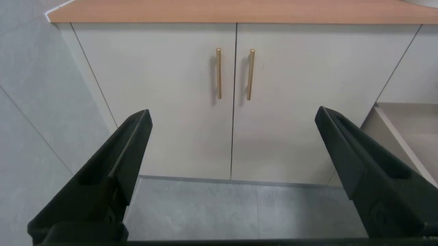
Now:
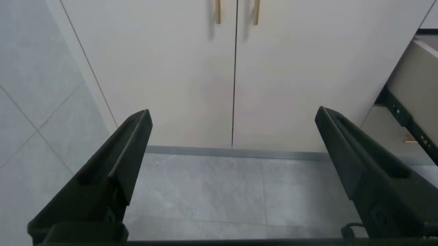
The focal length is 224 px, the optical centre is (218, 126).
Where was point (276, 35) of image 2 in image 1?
[266, 104]
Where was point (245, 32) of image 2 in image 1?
[240, 101]
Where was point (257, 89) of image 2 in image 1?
[251, 138]
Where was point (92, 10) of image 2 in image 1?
[118, 85]
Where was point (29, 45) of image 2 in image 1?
[72, 117]
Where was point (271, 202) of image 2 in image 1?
[264, 226]
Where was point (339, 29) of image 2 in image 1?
[315, 101]
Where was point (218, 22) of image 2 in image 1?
[219, 98]
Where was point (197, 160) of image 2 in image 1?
[200, 186]
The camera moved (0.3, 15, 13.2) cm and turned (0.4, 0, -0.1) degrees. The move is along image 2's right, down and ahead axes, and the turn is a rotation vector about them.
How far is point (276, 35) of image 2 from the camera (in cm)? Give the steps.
Match in image 1: (266, 104)
Lens distortion: small
Corrected for the turn = (266, 104) rotated by (-0.4, 0, 0.1) degrees = (266, 106)
Shift in y = 106 - 35 = 71 px
Pixels from centre = 106 - 126 = -20 px
Depth = (focal length * move down - pixels from centre * move ahead) / shift = (224 * 15 - (-20) * 13.2) / 71 = (3360 - (-264)) / 71 = 3624 / 71 = 51.0 cm
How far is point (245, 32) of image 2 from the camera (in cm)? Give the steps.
Match in image 1: (240, 101)
Lens distortion: small
Corrected for the turn = (240, 101) rotated by (-0.4, 0, 0.1) degrees = (240, 103)
Shift in y = 103 - 32 = 71 px
Pixels from centre = 103 - 126 = -23 px
Depth = (focal length * move down - pixels from centre * move ahead) / shift = (224 * 15 - (-23) * 13.2) / 71 = (3360 - (-303.6)) / 71 = 3663.6 / 71 = 51.6 cm
